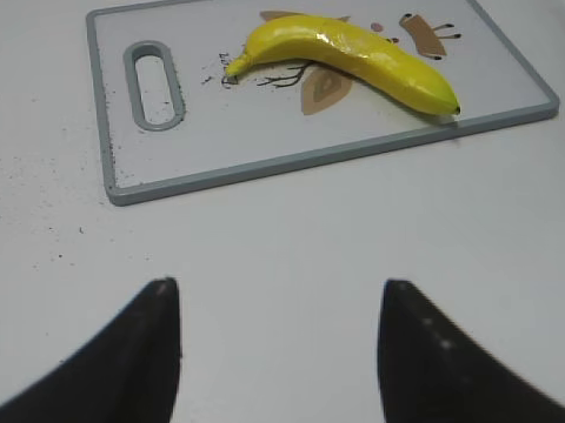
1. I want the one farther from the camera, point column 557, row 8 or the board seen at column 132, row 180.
My answer is point column 557, row 8.
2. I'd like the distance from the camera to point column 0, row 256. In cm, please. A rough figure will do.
It's 39 cm away.
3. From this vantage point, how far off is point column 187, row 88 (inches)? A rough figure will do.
19 in, roughly.
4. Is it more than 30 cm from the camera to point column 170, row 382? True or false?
False.
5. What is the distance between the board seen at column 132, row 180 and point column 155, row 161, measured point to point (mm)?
Approximately 23 mm.
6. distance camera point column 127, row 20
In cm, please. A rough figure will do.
It's 54 cm away.
